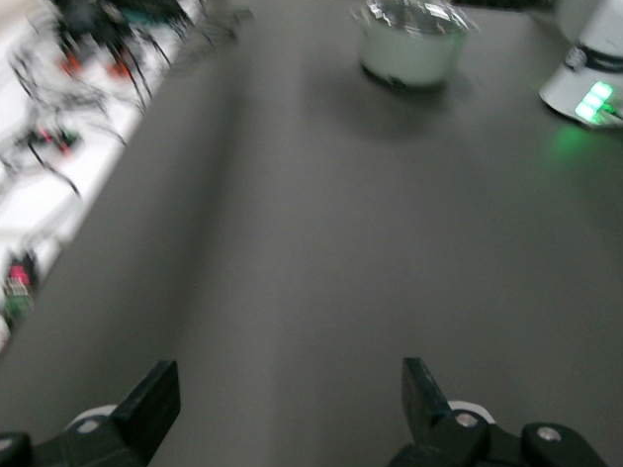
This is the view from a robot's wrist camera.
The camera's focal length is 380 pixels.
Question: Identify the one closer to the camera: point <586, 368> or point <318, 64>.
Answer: point <586, 368>

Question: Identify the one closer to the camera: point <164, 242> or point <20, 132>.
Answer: point <164, 242>

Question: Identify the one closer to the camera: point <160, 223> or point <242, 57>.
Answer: point <160, 223>

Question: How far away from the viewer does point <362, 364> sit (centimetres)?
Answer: 46.8 centimetres

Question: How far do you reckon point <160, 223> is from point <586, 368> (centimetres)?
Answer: 62.9 centimetres

